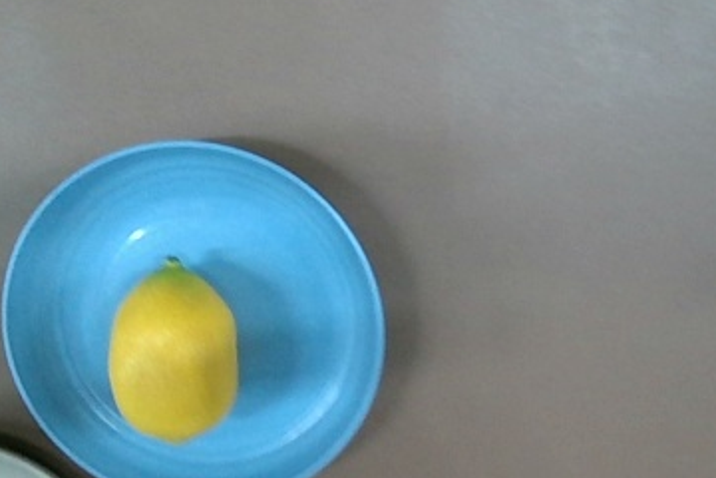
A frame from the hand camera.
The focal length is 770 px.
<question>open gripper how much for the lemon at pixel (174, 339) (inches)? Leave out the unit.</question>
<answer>2.9</answer>
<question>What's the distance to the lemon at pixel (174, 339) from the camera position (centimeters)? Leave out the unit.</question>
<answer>35.5</answer>
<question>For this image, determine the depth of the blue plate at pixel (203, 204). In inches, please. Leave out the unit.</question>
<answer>15.8</answer>
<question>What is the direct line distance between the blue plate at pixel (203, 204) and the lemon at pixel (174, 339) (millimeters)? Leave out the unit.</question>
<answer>80</answer>
